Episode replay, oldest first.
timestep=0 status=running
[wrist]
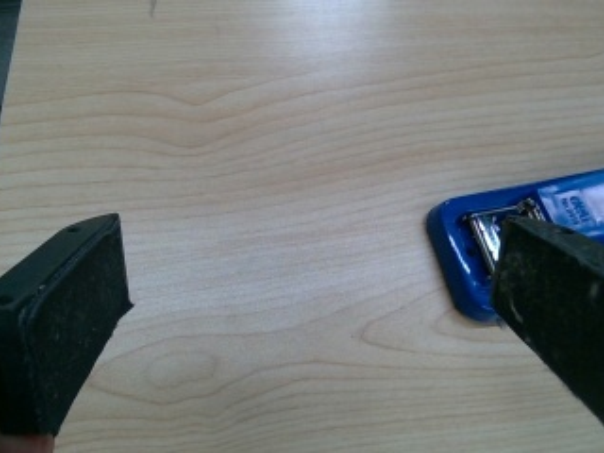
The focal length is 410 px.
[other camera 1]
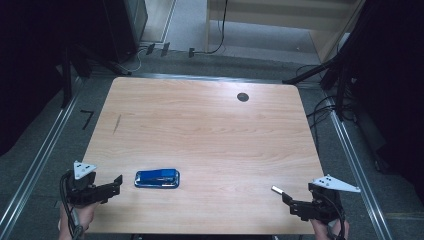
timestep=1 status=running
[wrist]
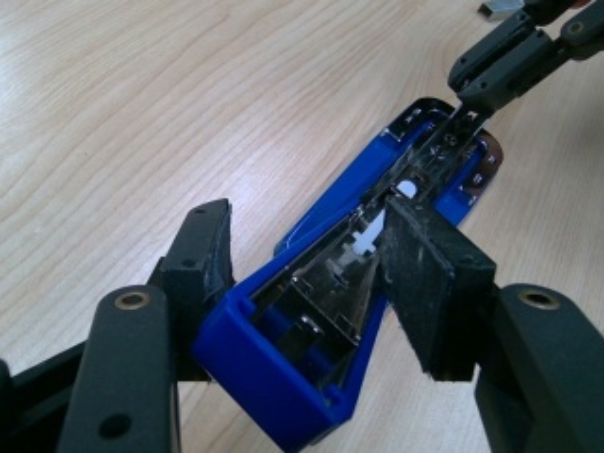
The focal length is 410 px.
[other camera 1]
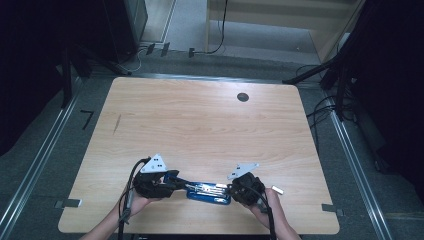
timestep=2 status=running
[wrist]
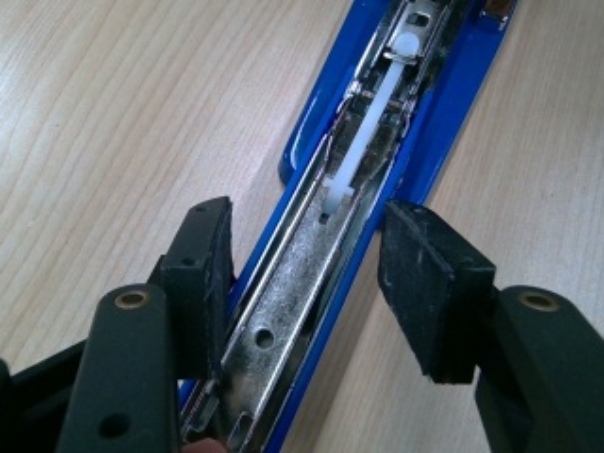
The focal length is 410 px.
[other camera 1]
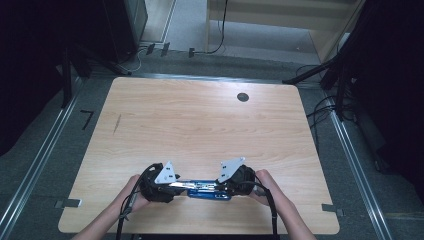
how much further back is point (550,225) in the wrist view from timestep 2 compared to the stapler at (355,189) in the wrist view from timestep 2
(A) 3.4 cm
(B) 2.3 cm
(B)
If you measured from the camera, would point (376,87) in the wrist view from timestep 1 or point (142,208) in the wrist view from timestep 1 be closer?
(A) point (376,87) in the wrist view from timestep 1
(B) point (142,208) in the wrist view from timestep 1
(B)
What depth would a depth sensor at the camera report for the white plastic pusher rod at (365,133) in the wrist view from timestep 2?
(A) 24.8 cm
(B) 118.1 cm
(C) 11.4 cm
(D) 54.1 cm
(C)
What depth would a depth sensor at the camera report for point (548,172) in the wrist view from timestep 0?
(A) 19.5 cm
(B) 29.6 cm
(A)
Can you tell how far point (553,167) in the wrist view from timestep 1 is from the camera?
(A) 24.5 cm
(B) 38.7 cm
(A)
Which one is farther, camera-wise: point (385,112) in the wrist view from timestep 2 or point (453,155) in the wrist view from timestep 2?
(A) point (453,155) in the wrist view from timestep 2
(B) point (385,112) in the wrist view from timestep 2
(A)
